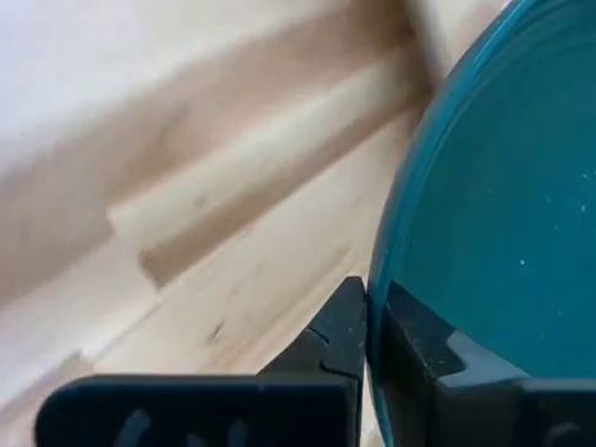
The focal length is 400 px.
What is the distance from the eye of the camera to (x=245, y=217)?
0.226m

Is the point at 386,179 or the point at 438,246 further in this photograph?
the point at 386,179

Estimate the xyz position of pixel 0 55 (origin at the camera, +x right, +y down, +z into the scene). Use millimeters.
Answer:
(-111, -63, 162)

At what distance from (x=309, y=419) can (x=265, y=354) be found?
211 mm

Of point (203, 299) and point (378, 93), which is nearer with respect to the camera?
point (203, 299)

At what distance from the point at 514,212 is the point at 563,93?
0.123 feet

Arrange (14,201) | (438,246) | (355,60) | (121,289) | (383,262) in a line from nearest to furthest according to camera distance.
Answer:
(383,262), (438,246), (14,201), (121,289), (355,60)

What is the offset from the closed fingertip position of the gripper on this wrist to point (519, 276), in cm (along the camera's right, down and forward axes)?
(5.3, -0.2, 1.9)

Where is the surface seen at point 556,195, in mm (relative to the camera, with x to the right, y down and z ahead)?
(84, -9, 123)

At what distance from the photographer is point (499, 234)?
121 mm

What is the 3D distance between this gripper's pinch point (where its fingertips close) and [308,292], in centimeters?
14.6

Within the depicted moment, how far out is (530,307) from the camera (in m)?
0.131

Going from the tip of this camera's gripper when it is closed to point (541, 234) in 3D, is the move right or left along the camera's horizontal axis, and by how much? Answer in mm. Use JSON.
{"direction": "right", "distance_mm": 60}

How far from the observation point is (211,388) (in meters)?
0.035

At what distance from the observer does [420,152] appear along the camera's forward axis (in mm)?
87

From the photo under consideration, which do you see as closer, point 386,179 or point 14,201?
point 14,201

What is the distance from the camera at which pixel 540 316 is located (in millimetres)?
133

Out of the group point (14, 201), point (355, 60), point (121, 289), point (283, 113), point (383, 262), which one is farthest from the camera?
point (355, 60)

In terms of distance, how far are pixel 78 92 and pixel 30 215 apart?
0.178 feet

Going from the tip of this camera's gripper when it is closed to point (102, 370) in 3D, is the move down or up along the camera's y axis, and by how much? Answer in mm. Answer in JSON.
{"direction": "down", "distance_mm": 46}

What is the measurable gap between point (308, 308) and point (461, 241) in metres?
0.148

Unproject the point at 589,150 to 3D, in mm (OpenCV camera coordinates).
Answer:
(94, -23, 120)

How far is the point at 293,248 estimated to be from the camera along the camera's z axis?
0.801 ft

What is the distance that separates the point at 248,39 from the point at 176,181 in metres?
0.088

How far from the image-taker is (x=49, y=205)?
0.173 metres

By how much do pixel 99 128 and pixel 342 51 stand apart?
0.155 m

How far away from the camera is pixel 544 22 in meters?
0.099
